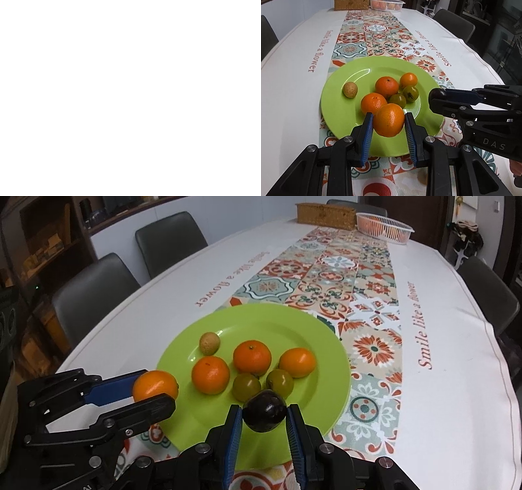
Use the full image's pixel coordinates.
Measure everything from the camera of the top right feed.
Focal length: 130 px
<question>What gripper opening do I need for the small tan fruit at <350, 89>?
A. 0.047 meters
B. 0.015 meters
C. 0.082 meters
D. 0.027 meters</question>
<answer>D</answer>
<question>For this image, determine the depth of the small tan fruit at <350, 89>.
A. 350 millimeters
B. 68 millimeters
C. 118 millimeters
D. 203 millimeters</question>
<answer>D</answer>
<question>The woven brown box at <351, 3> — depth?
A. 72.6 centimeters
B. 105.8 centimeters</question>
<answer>A</answer>
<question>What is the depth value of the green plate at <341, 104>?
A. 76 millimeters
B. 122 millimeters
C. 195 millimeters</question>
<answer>C</answer>
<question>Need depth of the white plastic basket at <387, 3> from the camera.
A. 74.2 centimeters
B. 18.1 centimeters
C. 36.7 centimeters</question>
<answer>A</answer>
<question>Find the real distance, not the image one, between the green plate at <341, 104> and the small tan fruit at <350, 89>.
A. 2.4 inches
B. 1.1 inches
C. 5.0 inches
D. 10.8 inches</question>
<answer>B</answer>
